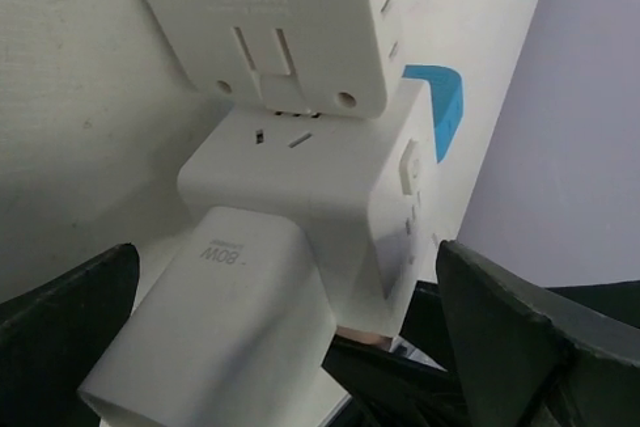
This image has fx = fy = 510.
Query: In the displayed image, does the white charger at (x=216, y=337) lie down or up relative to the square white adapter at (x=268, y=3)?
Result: Down.
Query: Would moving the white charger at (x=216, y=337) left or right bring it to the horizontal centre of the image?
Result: Right.
